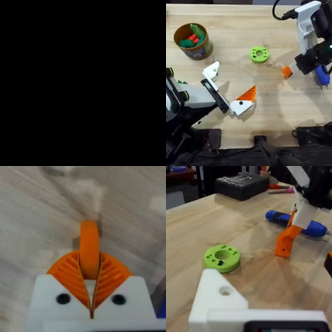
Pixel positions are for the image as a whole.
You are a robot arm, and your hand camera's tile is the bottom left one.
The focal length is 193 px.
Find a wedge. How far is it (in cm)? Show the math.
Location: (89, 249)
Edges: (79, 249), (99, 249)
Span in the image = 99 - 79 = 20 px
True span: about 1.9 cm
Distance from the camera = focal length * true span / span in the image = 193 * 1.9 / 20 = 18.3 cm
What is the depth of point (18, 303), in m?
0.298
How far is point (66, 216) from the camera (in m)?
0.253
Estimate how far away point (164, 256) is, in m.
0.268
